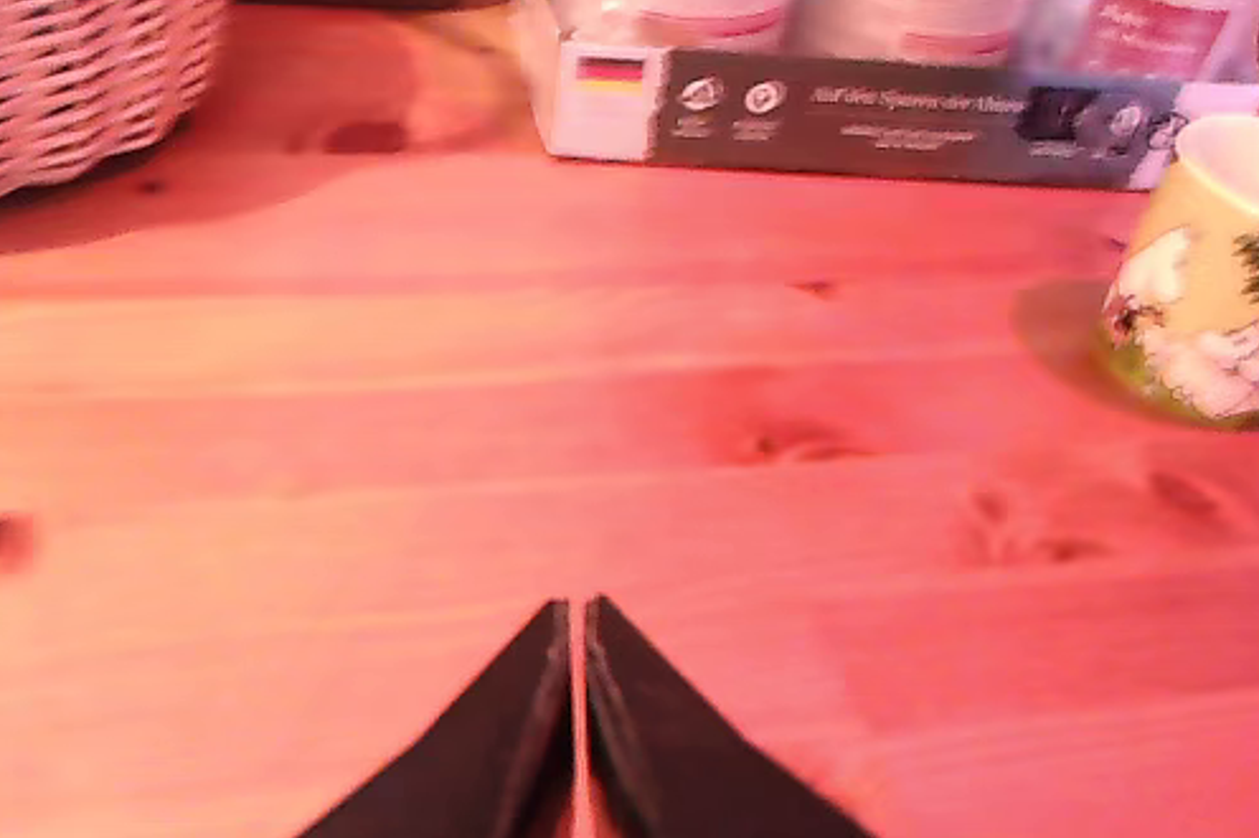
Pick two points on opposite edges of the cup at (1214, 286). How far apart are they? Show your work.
Actual span ~ 10.6 cm
Edge pixels: (1214, 115), (1214, 425)
Apparent span = 425 - 115 = 310 px
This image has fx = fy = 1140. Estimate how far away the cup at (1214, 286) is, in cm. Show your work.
Distance = focal length * actual span / apparent span = 1140 * 10.6 / 310 = 39.0 cm
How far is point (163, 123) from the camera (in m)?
0.43
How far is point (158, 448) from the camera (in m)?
0.33
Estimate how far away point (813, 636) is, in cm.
30.7
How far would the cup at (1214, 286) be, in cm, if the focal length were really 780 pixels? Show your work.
Distance = focal length * actual span / apparent span = 780 * 10.6 / 310 = 26.7 cm
